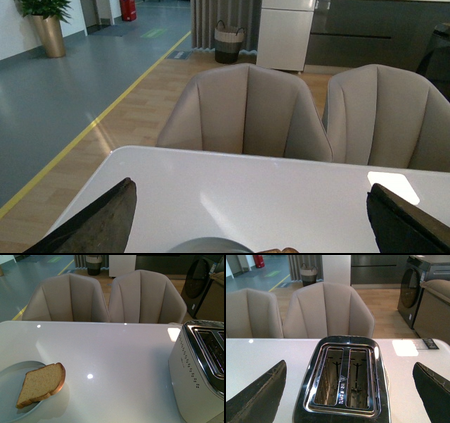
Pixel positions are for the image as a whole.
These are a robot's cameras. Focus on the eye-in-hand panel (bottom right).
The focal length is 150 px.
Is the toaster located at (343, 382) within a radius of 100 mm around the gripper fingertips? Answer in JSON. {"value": false}
